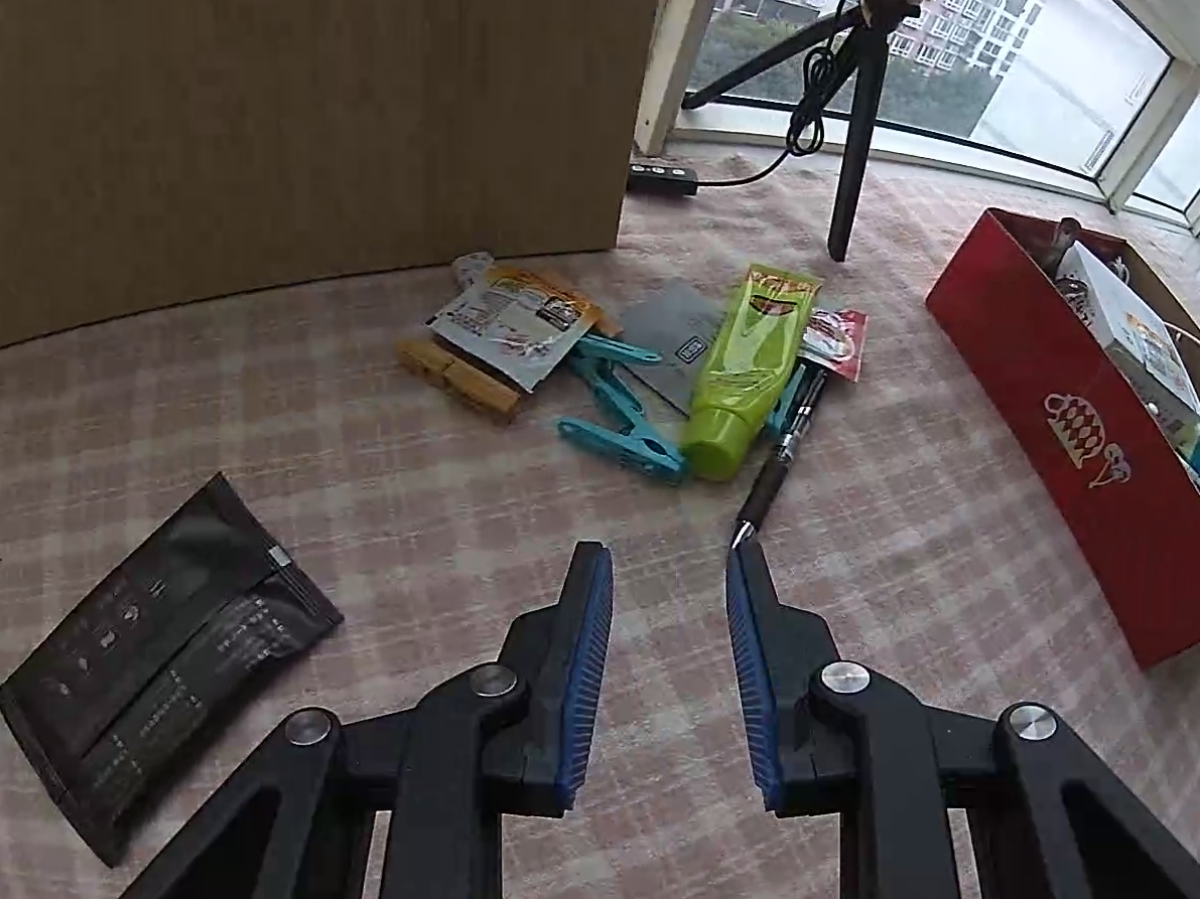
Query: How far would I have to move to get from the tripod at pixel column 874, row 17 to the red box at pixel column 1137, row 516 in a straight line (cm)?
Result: 34.3 cm
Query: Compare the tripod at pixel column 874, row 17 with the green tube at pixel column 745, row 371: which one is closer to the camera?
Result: The green tube
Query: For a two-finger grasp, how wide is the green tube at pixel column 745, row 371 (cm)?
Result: 4.0 cm
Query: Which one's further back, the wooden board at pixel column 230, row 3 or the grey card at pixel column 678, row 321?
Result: The grey card
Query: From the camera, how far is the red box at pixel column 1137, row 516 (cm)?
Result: 26.9 cm
